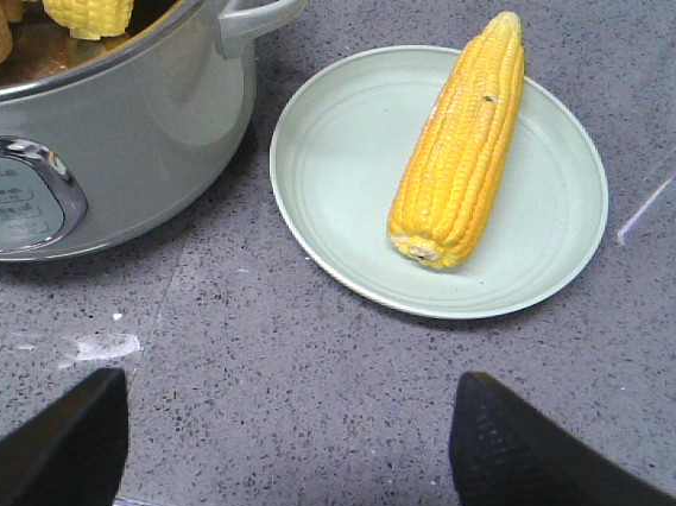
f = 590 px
How far away from the fingertips is the pot?
Answer:
17.8 centimeters
Give the along-axis distance from the fingertip plane to the cob located at <88, 18>.
Answer:
24.6 centimeters
I'm trying to aim at the cob located at <88, 18> — tell me the sideways and up/down shift.
Answer:
left: 10.9 centimeters / up: 8.1 centimeters
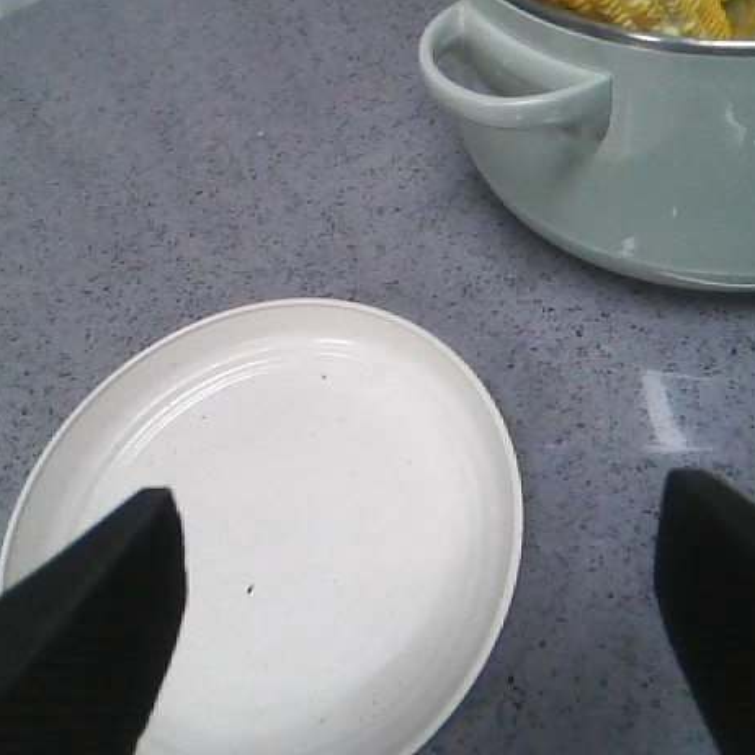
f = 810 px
How far away from the fingertips is the white plate?
Answer:
21.3 centimeters
